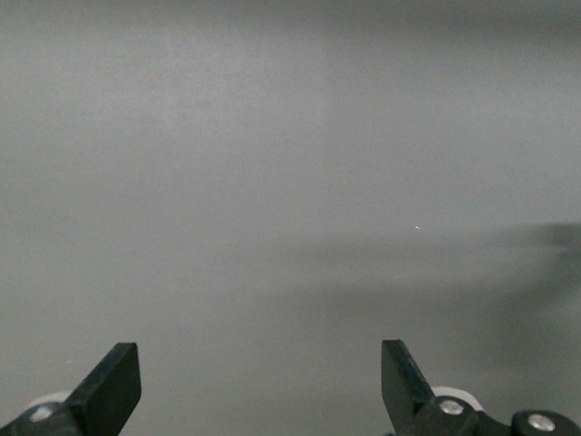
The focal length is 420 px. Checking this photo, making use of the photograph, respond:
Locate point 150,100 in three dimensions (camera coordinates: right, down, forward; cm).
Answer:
(-18.8, -15.9, 55.6)

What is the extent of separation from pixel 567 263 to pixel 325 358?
1.277ft

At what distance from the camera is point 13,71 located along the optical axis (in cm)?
54.2

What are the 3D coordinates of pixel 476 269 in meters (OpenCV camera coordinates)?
(0.275, 0.075, 0.617)

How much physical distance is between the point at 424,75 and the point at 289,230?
0.28 metres

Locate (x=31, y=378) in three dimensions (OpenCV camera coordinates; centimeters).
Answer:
(-38.6, 23.9, 61.6)

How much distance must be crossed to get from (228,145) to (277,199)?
0.10 metres

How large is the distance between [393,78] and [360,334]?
14.63 inches

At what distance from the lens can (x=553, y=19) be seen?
56.0 cm

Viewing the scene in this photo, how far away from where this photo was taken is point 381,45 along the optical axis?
1.827ft

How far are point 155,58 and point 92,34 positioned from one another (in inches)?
3.37

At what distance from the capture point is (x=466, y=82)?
0.57 metres

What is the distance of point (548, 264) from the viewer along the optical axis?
2.039ft

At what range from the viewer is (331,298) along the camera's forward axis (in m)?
0.61

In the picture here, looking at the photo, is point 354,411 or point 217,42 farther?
point 354,411

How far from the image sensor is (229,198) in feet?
1.91

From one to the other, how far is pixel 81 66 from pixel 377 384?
62.4cm

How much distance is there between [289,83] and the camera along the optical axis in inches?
22.05

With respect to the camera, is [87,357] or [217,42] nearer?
[217,42]

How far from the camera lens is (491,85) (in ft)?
1.88

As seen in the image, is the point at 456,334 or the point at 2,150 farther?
the point at 456,334
